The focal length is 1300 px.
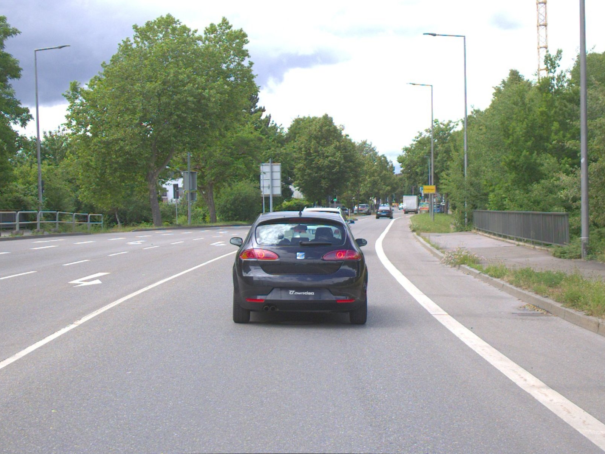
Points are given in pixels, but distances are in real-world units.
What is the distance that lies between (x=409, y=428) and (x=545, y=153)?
49158 millimetres

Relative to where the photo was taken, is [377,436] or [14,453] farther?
[377,436]

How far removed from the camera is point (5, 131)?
191 feet

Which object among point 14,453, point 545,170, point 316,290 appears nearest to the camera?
point 14,453

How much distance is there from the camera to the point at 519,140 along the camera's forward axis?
5799cm

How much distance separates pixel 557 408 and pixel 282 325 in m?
6.67

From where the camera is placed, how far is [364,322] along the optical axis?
53.5 feet

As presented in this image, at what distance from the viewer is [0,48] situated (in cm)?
5839

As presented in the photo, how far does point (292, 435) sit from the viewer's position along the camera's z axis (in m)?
8.42

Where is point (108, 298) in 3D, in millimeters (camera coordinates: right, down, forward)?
(-2965, 1085, 19734)

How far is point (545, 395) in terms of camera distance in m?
10.3

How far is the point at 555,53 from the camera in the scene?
59875 mm

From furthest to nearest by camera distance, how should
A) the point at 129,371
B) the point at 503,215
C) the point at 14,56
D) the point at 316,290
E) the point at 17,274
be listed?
the point at 14,56
the point at 503,215
the point at 17,274
the point at 316,290
the point at 129,371

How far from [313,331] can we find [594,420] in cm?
642

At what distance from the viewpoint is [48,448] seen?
7.88m

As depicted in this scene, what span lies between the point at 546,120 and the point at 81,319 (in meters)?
46.8

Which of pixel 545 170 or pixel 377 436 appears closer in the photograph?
pixel 377 436

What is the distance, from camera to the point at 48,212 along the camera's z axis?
221ft

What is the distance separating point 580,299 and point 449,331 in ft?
11.3

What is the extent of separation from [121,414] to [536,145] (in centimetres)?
5126

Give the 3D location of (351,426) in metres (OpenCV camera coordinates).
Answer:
(0.34, 1.36, 8.89)

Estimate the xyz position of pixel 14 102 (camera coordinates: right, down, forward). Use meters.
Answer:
(-12.81, -5.50, 57.39)

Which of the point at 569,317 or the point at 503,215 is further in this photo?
the point at 503,215
